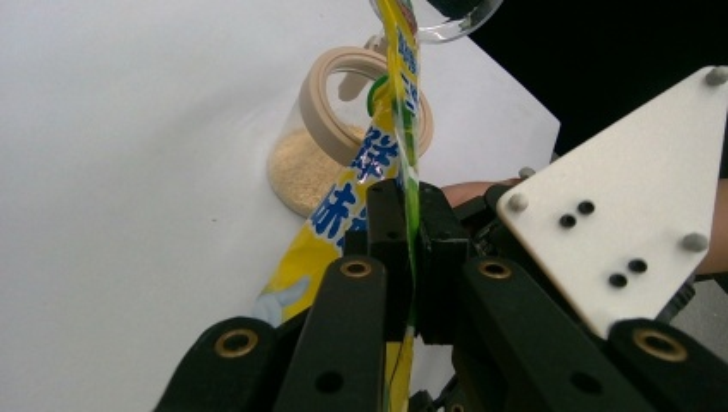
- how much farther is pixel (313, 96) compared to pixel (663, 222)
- Estimated 8.3 centimetres.
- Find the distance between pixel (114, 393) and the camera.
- 18.2 centimetres, roughly.
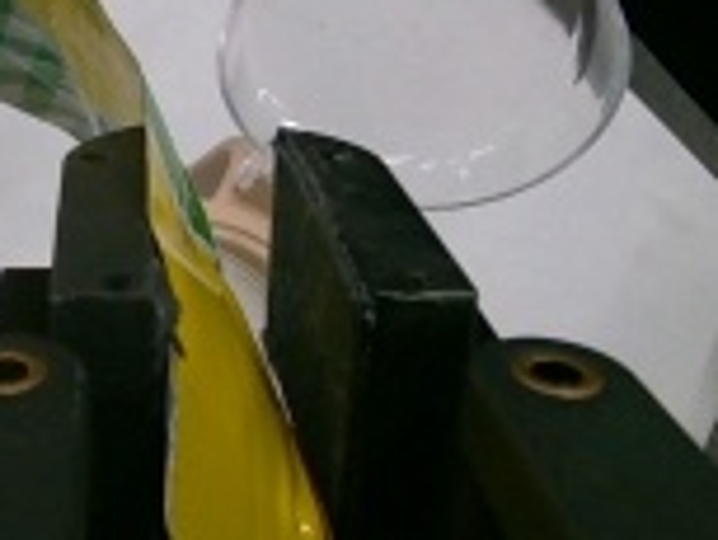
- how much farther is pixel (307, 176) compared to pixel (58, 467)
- Estimated 3.7 centimetres.
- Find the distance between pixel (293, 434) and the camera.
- 9.4 centimetres, roughly.
